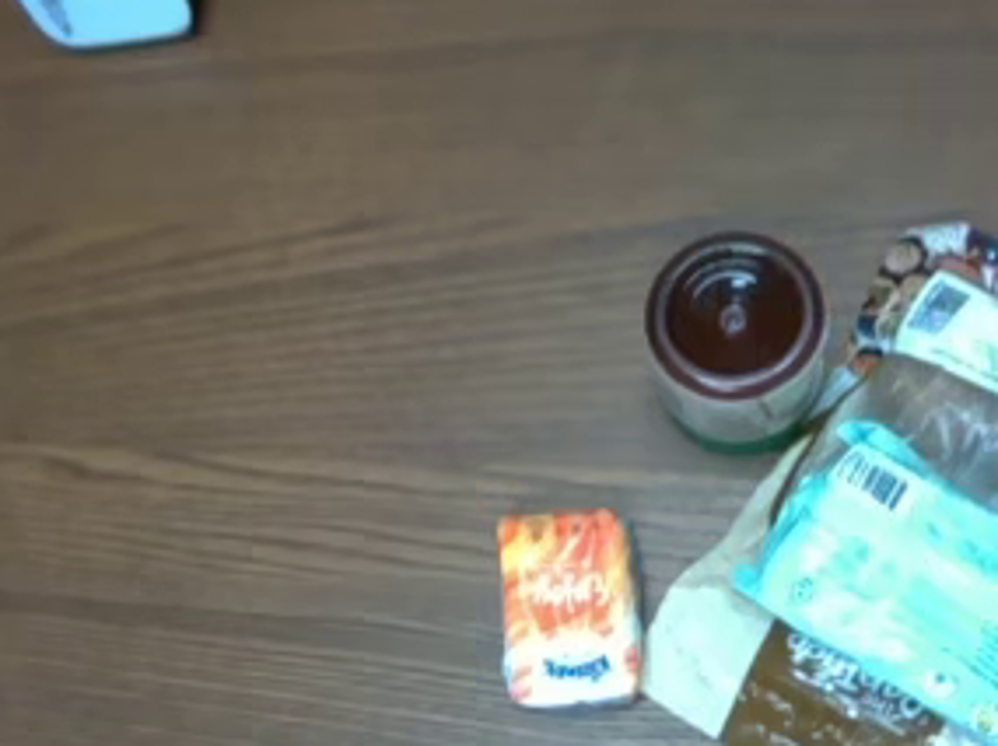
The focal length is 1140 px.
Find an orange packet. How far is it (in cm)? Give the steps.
Position in the image: (565, 548)
Endpoints: (565, 512), (575, 705)
Apparent size = sqrt((575 - 565)**2 + (705 - 512)**2) = 193 px
Actual size ~ 7.6 cm
Distance from the camera = focal length * actual size / apparent size = 1140 * 7.6 / 193 = 44.9 cm
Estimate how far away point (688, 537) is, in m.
0.471
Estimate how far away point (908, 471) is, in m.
0.395
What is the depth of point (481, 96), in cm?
55.0
